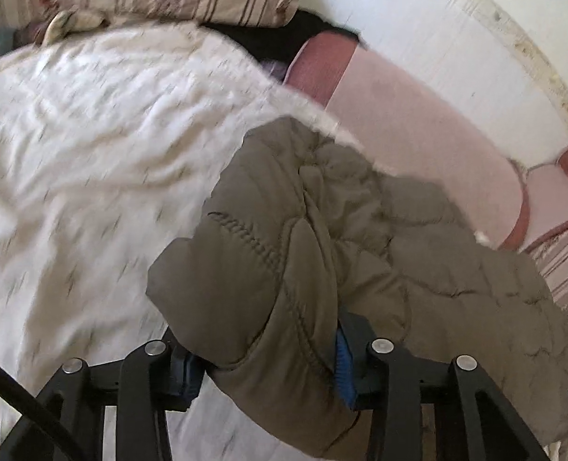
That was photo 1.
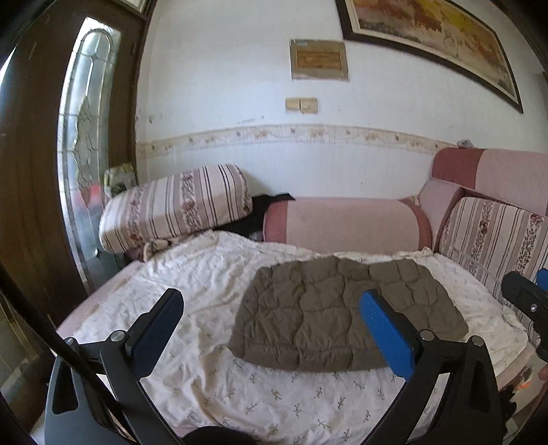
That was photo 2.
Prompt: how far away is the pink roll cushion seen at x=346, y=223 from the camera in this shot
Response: 0.859 m

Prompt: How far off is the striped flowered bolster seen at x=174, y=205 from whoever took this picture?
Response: 0.836 m

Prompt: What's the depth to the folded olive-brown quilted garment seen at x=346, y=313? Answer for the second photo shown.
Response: 0.374 m

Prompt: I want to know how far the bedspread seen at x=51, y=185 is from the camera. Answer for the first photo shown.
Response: 0.214 m

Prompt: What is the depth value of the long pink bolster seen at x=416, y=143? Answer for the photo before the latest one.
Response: 0.549 m

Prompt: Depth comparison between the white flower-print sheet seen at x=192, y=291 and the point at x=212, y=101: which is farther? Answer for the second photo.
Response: The point at x=212, y=101

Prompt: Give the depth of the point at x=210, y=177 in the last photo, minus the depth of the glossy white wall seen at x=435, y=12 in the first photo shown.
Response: 0.392 m

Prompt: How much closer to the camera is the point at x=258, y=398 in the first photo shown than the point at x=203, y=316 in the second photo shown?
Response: 0.408 m

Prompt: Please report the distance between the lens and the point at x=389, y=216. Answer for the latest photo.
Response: 0.855 m

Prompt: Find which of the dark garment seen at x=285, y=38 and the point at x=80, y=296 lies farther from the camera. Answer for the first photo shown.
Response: The dark garment seen at x=285, y=38

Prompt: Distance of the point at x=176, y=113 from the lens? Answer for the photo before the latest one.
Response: 0.371 m

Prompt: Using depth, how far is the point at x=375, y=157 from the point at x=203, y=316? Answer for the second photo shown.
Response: 1.096 m

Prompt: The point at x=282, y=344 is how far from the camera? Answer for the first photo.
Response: 0.083 m

